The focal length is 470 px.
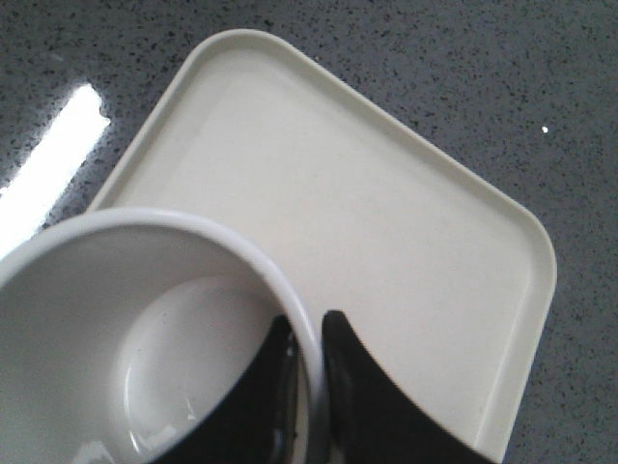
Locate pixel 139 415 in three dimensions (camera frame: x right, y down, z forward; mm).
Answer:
(-52, 61, 150)

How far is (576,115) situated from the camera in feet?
0.992

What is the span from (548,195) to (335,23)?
160mm

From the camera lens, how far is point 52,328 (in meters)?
0.121

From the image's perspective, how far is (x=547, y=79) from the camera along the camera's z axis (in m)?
0.297

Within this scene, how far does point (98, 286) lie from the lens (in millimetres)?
126

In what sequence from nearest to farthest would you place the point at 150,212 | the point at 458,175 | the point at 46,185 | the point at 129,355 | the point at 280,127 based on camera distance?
the point at 150,212
the point at 129,355
the point at 46,185
the point at 280,127
the point at 458,175

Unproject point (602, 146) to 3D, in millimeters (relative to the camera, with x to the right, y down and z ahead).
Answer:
(189, -47, 306)

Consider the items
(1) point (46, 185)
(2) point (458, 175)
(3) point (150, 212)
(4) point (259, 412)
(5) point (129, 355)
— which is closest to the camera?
(4) point (259, 412)

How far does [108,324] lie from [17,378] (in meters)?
0.030

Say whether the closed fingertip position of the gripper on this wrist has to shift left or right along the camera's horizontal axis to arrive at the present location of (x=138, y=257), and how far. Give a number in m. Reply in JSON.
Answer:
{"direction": "left", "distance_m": 0.046}

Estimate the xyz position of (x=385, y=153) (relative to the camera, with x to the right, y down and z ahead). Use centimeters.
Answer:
(4.2, -3.5, 24.8)

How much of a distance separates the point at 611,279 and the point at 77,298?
0.982 feet

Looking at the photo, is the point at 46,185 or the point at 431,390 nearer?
the point at 46,185

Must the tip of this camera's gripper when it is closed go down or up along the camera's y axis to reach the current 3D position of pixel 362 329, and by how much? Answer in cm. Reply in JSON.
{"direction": "down", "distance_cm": 2.0}

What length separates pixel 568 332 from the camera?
276mm

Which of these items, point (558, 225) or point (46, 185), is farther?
point (558, 225)

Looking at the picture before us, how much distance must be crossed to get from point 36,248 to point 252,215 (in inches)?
4.73

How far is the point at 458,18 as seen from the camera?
279 mm

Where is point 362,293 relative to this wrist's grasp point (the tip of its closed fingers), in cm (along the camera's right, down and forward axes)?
(2.5, 0.4, 11.6)

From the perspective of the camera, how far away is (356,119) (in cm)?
24.2

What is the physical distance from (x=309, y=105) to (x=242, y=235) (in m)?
0.073

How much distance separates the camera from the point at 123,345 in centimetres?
15.0

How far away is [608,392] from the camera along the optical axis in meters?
0.281

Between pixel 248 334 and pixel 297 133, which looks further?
pixel 297 133

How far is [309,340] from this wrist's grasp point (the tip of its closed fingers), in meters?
0.020

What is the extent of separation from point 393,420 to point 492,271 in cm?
21.0
